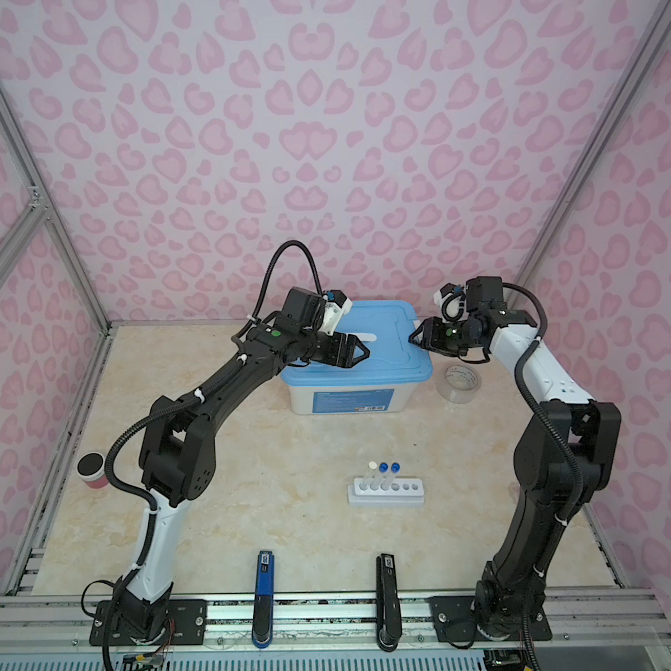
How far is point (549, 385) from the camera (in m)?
0.563
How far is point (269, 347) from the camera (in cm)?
67.6
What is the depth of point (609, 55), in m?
0.767
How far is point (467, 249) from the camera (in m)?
1.088
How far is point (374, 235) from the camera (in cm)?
105.7
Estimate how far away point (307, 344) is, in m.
0.777
